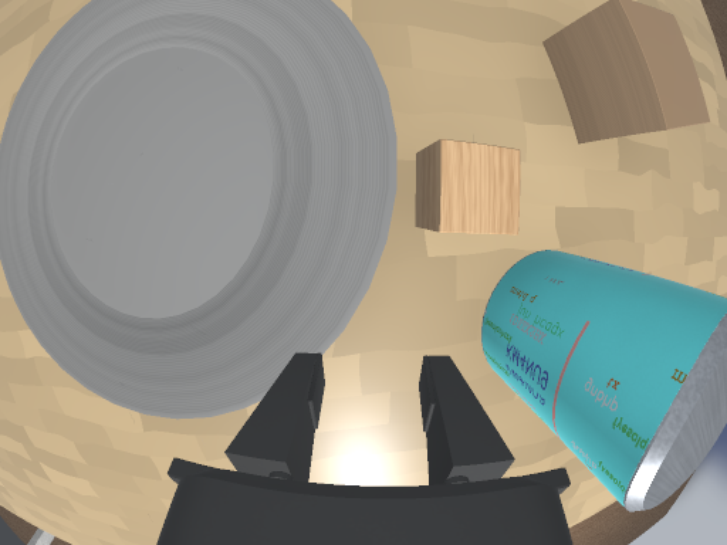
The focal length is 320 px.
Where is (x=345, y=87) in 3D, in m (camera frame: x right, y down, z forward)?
(-0.007, -0.071, 0.109)

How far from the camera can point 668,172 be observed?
148mm

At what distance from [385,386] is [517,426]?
97 mm

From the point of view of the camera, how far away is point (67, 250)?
11.5 centimetres

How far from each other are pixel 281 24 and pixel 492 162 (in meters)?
0.101

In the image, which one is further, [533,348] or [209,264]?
[209,264]

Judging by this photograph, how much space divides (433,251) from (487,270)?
30 millimetres

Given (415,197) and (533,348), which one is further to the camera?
(415,197)

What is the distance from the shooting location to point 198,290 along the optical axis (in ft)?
0.419

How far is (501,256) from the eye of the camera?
0.144 meters

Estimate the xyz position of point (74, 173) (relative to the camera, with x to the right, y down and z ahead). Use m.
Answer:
(-0.145, -0.049, 0.108)

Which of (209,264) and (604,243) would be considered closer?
(209,264)

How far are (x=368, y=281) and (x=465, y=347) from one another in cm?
6.7

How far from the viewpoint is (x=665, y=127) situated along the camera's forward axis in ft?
0.258

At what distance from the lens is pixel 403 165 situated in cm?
13.1

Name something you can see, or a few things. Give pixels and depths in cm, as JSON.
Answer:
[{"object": "cube", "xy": [467, 188], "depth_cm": 10.3}, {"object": "can", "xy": [614, 366], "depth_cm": 6.6}, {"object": "plate", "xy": [195, 195], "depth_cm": 12.0}, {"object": "block", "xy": [626, 73], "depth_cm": 8.5}]

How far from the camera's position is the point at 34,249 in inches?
4.17

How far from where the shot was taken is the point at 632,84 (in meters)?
0.085
